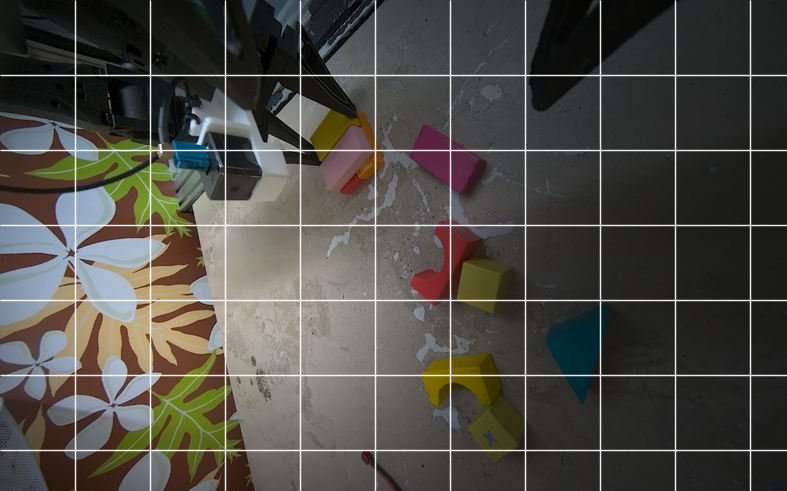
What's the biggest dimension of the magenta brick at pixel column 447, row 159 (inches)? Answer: It measures roughly 2.5 inches.
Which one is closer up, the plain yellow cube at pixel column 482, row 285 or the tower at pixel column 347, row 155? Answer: The plain yellow cube, it seems.
